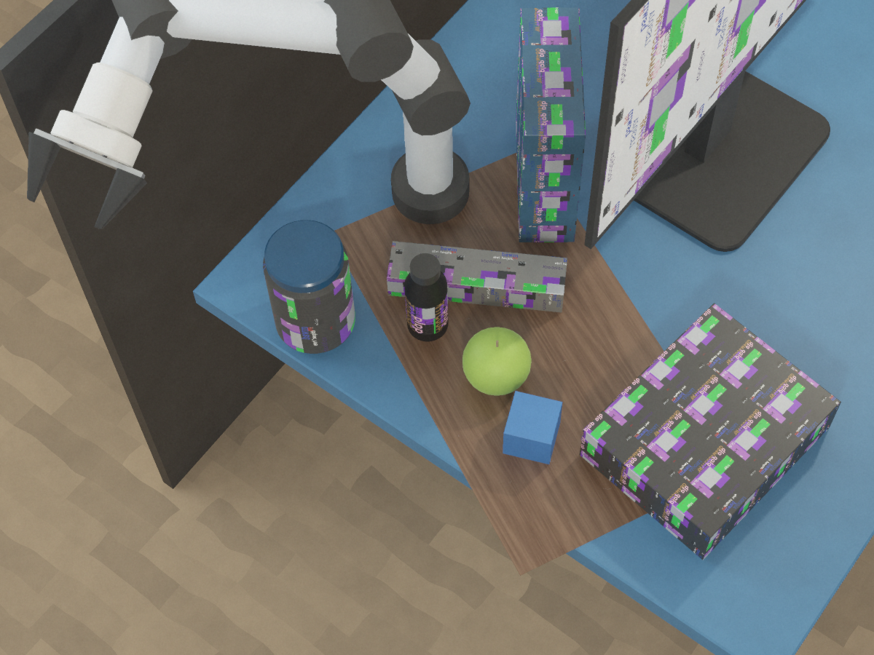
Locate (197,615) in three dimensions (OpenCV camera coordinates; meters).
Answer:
(-0.352, 0.422, 2.338)

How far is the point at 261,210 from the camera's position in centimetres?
217.4

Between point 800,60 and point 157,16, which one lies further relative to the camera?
point 800,60

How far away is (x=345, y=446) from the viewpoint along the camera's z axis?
2.465 metres

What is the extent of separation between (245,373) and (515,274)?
862 mm

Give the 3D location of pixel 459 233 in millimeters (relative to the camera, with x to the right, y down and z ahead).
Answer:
(24, -103, 1733)

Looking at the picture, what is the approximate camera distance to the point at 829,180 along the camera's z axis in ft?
5.769

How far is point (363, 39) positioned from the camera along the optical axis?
1.440 m

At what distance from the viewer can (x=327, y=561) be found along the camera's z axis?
7.790 feet

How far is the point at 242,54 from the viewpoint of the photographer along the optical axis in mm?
1907

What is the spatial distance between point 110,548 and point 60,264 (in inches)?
20.36

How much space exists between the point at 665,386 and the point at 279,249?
403mm

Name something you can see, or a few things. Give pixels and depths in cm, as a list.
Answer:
- monitor (668, 99): 147.9 cm

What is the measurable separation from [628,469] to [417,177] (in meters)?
0.394

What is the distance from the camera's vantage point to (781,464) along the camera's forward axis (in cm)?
153.3

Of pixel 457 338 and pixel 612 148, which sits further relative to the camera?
pixel 457 338

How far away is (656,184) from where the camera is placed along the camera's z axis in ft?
5.735

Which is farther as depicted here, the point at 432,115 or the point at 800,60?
the point at 800,60
